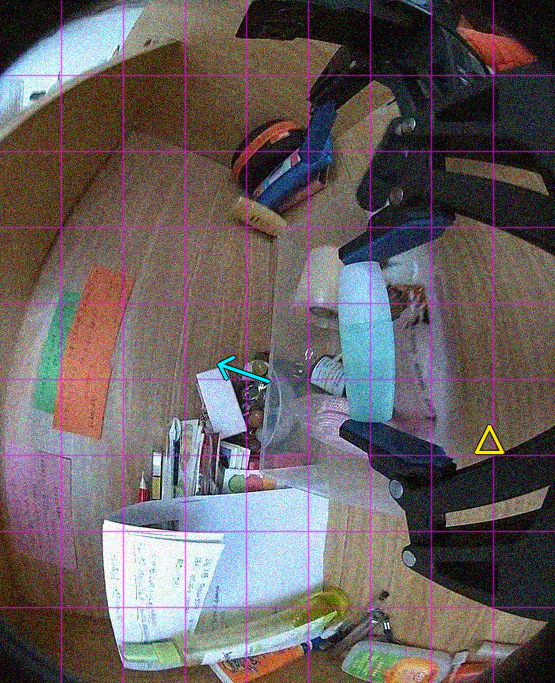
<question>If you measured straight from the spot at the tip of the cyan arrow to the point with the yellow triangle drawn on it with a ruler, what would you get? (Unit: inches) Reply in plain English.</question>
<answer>About 12.1 inches, straight-line.</answer>
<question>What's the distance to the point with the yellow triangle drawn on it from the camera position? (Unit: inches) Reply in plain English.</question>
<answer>The camera is 5.0 inches from the point with the yellow triangle drawn on it.</answer>
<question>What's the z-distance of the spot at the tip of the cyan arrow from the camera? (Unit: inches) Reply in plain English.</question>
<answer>13.3 inches from the camera.</answer>
